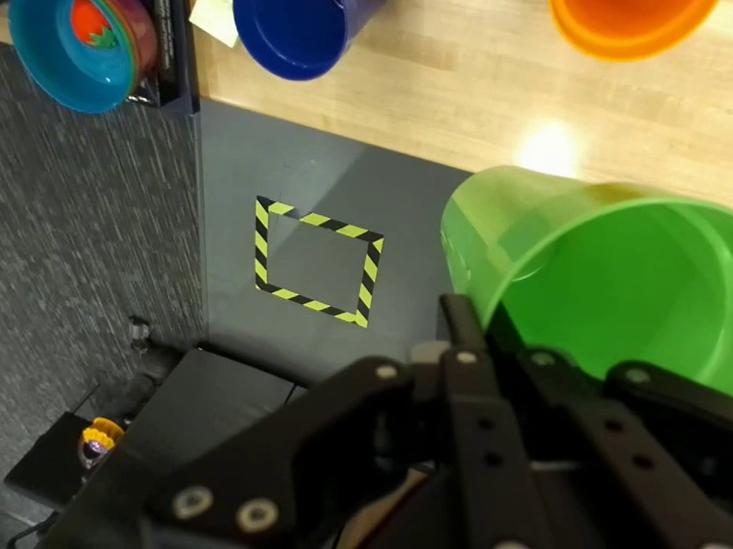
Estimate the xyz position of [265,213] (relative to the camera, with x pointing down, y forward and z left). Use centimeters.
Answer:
(-21.8, 200.7, 36.2)

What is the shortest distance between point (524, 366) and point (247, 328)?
2.389 meters

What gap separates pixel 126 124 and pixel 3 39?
4.531ft

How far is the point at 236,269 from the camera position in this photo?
2.237m

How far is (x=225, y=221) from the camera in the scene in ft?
6.863

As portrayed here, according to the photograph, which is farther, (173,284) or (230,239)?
(173,284)

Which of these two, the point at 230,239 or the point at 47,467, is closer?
the point at 230,239

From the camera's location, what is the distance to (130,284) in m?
2.528

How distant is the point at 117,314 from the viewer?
2.700 metres

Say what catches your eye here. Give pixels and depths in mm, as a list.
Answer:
- dark blue cup (293, 34): 452 mm

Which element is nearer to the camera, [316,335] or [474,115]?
[474,115]

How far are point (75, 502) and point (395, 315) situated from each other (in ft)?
4.380

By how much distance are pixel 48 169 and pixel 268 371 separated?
1237mm

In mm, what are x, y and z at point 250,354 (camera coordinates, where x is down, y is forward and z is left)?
(363, 2555, 530)

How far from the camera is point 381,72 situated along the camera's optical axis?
555mm

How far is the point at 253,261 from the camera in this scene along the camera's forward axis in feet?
7.132

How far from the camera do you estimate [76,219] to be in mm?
2377

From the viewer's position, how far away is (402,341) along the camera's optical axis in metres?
2.172
